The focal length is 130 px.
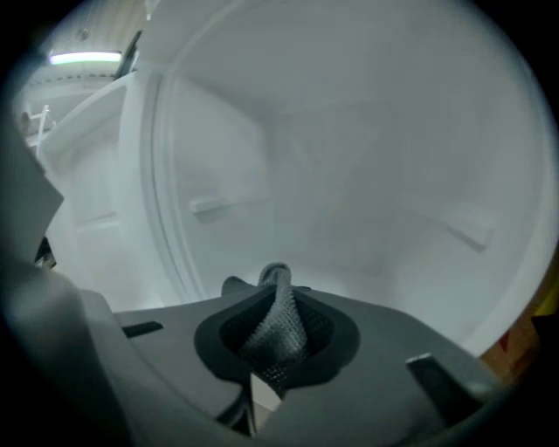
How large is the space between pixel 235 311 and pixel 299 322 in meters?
0.046

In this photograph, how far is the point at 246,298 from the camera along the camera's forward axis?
0.076 metres

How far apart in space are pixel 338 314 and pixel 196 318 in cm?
7.1

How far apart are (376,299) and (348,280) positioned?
59 mm

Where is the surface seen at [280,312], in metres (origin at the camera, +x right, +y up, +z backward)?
(0.000, -0.062, -0.081)

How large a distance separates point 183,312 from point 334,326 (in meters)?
0.075

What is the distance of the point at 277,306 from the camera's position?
84mm

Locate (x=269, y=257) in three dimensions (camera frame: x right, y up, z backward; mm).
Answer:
(-18, -56, -206)

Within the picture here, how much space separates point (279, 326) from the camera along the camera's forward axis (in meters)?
0.074

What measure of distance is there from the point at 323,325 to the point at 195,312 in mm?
68

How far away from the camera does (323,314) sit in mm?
60

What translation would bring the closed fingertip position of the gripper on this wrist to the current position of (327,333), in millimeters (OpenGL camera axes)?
(32, -7, 51)

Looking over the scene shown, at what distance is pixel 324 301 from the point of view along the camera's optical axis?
0.071 m

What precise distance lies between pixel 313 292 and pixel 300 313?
0.060 ft

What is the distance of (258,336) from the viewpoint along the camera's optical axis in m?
0.069

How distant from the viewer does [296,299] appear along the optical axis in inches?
3.35

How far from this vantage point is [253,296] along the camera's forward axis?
0.079 meters

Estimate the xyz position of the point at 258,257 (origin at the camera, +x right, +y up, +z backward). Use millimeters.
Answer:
(-33, -53, -192)

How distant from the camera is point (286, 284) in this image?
0.328ft
